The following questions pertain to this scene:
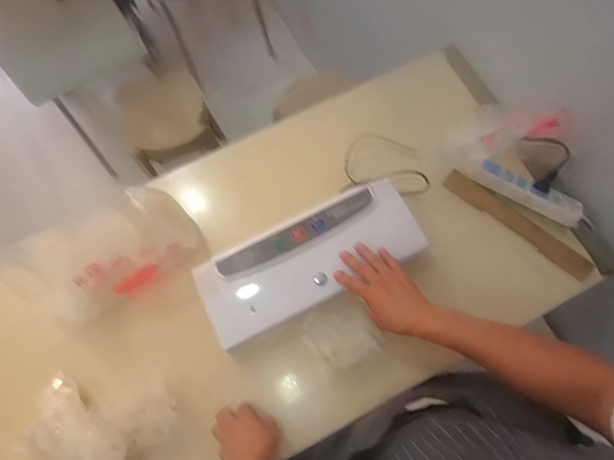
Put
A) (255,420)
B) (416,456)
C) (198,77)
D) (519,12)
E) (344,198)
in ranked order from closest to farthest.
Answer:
(416,456) → (255,420) → (344,198) → (519,12) → (198,77)

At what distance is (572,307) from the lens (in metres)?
0.78

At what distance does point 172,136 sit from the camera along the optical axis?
1.15 meters

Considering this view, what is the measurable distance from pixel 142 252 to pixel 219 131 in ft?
3.32

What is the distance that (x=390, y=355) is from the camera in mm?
657

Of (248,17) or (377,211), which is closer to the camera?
(377,211)

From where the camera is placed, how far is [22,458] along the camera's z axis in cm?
63.2

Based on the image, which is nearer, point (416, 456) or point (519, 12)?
point (416, 456)

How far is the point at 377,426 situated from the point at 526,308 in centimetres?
36.5

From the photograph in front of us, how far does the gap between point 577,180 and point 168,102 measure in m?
0.96

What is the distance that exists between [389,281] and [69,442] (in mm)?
554

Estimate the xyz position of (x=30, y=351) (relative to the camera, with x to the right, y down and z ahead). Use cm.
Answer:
(-45.8, 20.1, 68.0)

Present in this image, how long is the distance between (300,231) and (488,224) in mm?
346

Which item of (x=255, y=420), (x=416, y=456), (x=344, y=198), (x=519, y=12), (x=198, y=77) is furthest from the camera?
(x=198, y=77)

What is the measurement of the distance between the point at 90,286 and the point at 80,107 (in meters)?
0.94

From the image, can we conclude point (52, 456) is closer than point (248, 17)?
Yes

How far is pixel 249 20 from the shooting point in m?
1.81

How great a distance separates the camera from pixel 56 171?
198.8cm

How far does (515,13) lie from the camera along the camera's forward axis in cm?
81.3

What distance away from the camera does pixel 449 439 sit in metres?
0.42

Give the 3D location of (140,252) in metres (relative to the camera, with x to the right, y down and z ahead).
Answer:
(-0.253, 0.035, 0.625)

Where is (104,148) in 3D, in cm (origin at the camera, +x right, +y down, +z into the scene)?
(-71.7, -28.8, 145.8)

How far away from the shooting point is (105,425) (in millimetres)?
647
